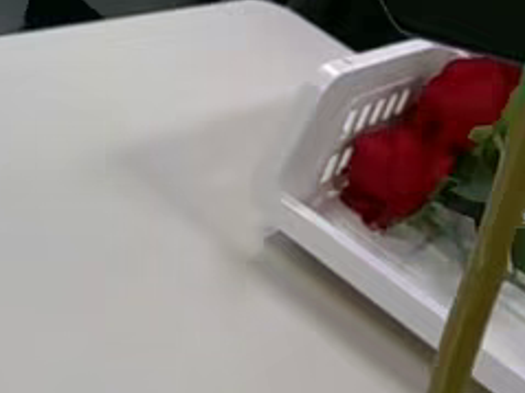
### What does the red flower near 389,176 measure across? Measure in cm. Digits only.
7

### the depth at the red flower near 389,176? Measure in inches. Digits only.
25

